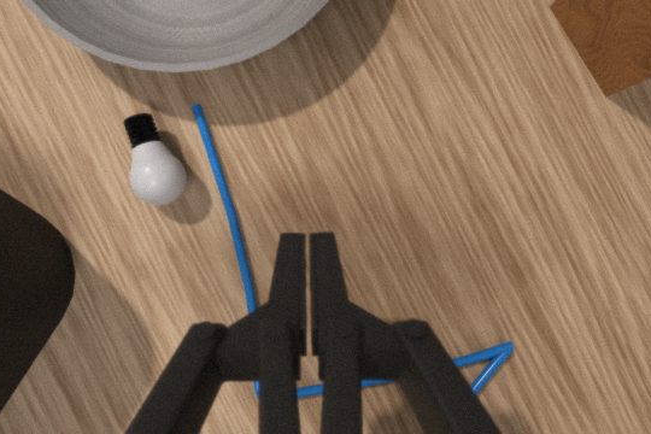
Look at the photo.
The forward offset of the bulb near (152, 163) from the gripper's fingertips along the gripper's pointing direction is 0.048 m.
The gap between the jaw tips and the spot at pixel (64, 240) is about 0.116 m.
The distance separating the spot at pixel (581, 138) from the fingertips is 0.141 m.
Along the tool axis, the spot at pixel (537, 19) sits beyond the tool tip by 0.108 m.
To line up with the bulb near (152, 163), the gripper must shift left.
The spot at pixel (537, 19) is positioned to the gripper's right.
